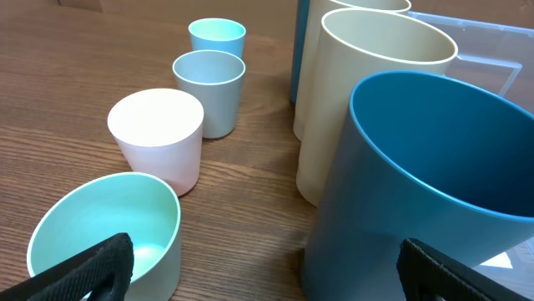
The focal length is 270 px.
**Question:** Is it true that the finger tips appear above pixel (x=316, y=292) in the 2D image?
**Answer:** Yes.

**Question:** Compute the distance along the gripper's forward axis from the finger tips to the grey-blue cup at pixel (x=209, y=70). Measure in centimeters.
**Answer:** The grey-blue cup at pixel (x=209, y=70) is 26.5 centimeters ahead.

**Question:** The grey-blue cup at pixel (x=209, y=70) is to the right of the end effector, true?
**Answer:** No.

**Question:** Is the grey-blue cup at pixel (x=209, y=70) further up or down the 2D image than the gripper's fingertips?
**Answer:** In the 2D image, the grey-blue cup at pixel (x=209, y=70) appears further up.

